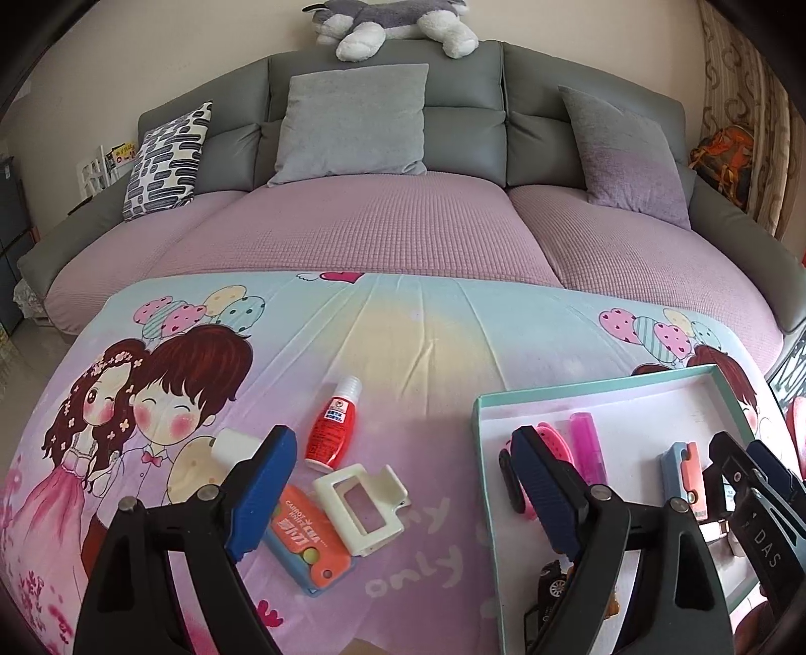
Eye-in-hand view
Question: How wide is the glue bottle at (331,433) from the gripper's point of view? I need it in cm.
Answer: 2.6 cm

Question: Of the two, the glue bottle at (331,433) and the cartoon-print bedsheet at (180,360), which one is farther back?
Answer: the cartoon-print bedsheet

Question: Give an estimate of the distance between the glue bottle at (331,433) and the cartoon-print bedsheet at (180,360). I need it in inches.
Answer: 7.6 in

